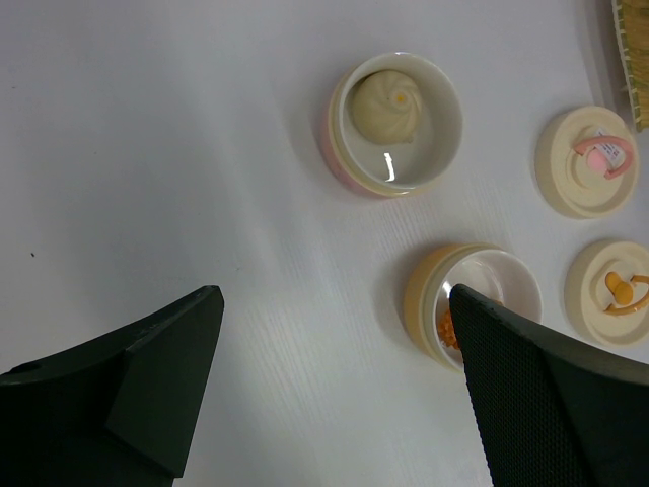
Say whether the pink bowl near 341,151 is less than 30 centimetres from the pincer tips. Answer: yes
